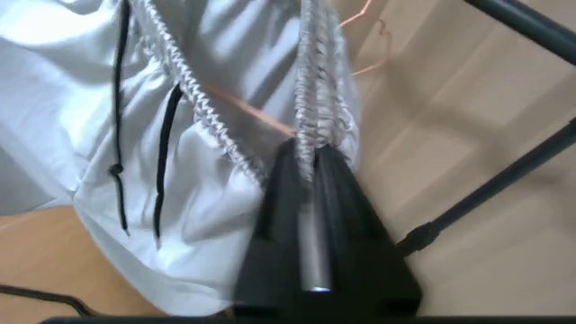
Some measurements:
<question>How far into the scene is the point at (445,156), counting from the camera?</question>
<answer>57.9 centimetres</answer>
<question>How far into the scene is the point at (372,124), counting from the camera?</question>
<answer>62.8 centimetres</answer>
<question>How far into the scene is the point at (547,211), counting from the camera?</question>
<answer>52.9 centimetres</answer>
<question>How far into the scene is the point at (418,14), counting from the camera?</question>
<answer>46.3 centimetres</answer>
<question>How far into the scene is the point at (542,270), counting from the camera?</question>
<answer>60.1 centimetres</answer>
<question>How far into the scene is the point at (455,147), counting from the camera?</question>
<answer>55.6 centimetres</answer>
